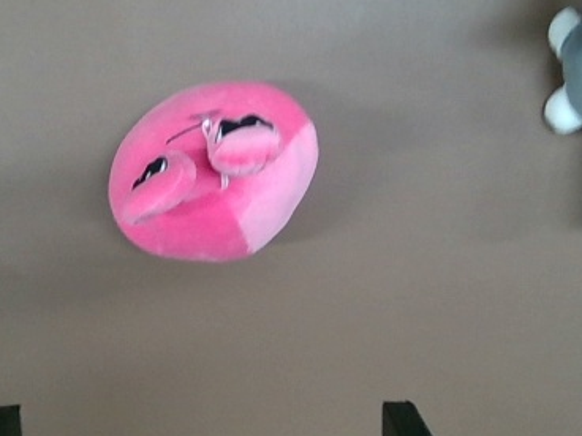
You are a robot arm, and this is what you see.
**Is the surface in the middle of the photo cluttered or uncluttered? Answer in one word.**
Uncluttered

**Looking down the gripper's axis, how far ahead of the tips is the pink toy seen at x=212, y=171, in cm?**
29.7

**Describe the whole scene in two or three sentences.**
A round pink plush toy with a paler pink patch and black-and-white markings lies on a plain grey-brown surface, left of centre. Part of a grey and white object shows at the right edge. Two dark tips, probably the gripper's fingers, show along the bottom edge.

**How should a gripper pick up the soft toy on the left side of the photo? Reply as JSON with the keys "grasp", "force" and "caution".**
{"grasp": "close the fingers around opposite sides of the main body", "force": "gentle", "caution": "avoid pulling on the small parts that stick out"}

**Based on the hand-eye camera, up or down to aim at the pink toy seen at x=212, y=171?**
up

